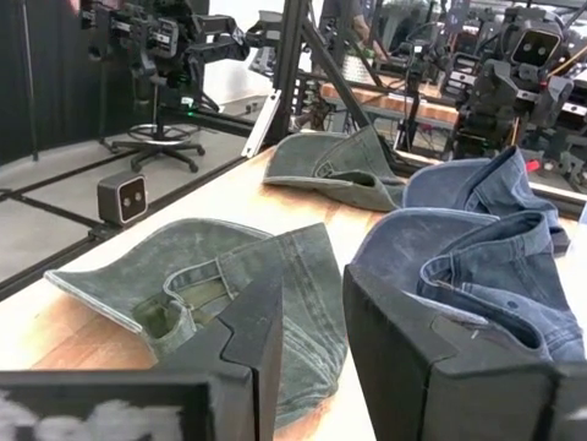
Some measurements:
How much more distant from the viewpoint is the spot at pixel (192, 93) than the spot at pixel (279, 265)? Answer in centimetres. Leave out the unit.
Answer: 51.9
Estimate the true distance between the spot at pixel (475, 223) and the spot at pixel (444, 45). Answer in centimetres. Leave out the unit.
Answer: 169.0
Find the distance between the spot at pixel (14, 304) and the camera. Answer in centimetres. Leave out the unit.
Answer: 30.5
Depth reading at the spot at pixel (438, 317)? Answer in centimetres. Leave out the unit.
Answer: 7.7
